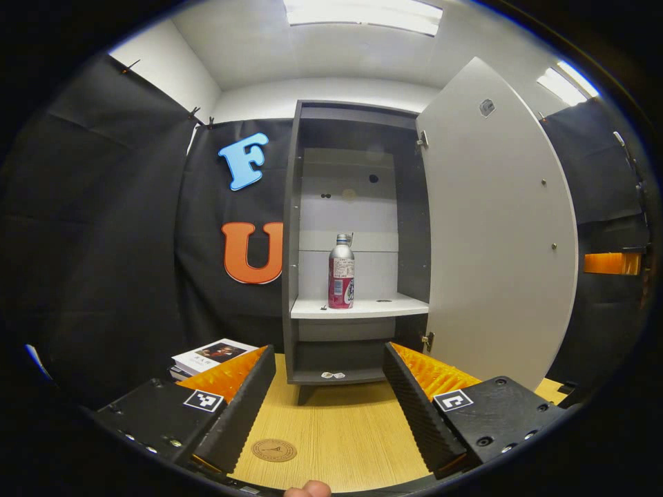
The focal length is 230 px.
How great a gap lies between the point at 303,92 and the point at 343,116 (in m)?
1.525

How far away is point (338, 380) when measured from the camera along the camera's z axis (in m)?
0.432

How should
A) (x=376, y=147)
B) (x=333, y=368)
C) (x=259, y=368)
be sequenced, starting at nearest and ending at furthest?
1. (x=259, y=368)
2. (x=333, y=368)
3. (x=376, y=147)

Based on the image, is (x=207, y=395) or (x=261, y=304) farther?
(x=261, y=304)

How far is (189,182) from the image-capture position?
87.1 centimetres

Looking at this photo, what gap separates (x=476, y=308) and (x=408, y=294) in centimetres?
30.4

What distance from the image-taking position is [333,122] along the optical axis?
51.2 cm

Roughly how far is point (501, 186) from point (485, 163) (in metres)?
0.061

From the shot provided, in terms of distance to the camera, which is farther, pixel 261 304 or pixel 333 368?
pixel 261 304

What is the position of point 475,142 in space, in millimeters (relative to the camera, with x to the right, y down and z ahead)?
(261, -220, 296)

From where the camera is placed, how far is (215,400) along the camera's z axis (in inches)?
2.56

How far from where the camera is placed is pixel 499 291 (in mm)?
266

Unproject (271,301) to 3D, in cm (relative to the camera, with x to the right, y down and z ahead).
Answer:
(-24.2, 24.3, 83.8)

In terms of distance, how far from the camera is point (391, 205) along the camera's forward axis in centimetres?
71.8

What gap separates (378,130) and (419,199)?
255 mm

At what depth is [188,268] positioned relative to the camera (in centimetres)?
82.7

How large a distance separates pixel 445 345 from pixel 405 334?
0.211 m

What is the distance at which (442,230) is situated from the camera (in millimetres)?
440

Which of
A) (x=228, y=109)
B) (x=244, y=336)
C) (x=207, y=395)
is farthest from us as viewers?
(x=228, y=109)

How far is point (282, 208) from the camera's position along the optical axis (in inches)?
35.58

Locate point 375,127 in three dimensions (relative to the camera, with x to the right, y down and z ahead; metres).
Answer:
(0.121, -0.386, 0.525)

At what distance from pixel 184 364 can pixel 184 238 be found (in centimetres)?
63.6

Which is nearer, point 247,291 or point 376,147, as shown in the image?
point 376,147
